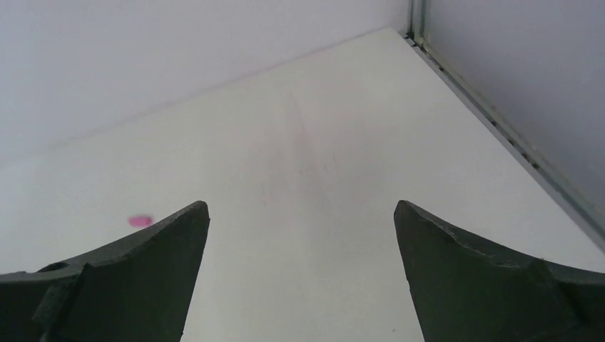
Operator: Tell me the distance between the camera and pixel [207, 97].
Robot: Around 0.551 meters.
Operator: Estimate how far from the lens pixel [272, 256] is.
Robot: Around 0.348 meters.
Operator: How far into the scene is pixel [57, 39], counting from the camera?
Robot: Around 0.447 meters.
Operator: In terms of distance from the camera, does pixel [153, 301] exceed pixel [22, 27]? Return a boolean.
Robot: False
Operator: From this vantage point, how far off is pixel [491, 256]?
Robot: Around 0.082 meters.
